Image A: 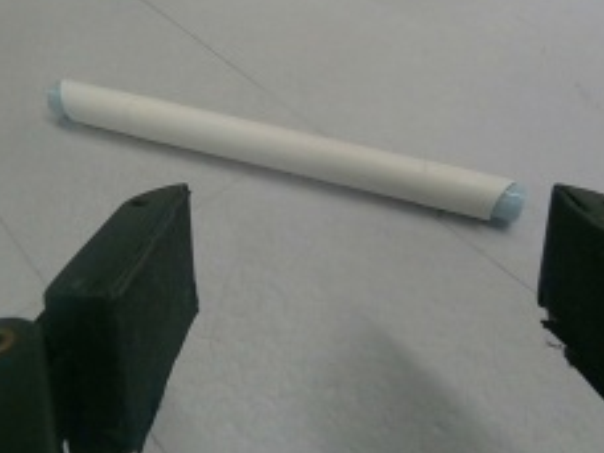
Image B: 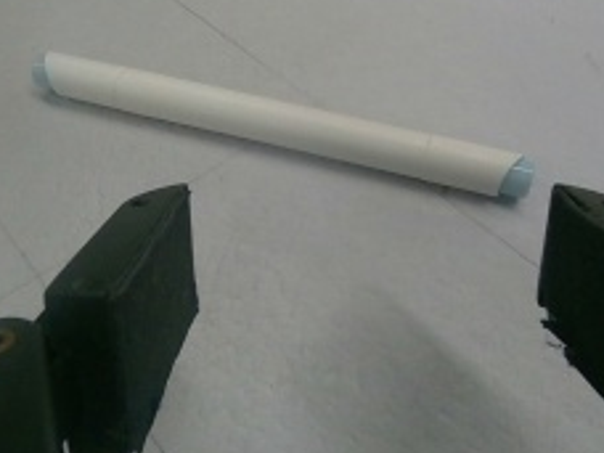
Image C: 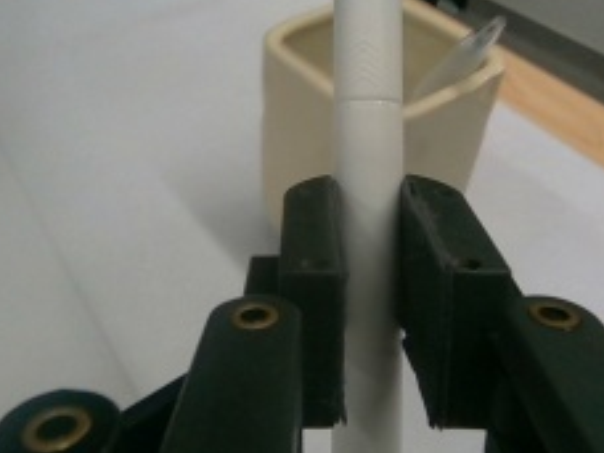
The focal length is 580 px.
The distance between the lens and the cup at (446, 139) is 22.5 cm.
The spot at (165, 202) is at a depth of 31.4 cm.
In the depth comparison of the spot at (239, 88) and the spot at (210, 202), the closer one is the spot at (210, 202).
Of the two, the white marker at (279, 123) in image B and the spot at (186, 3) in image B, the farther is the spot at (186, 3) in image B.
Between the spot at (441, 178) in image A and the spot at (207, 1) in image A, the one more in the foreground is the spot at (441, 178) in image A.
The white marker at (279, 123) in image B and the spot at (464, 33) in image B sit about 8.7 cm from each other.
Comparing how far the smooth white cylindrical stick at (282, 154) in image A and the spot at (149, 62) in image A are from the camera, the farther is the spot at (149, 62) in image A.
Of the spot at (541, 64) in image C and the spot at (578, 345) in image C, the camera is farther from the spot at (541, 64) in image C.
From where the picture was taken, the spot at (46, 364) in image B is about 6.4 cm away.
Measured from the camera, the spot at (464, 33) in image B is 20.1 cm away.
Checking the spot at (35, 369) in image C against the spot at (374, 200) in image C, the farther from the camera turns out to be the spot at (35, 369) in image C.
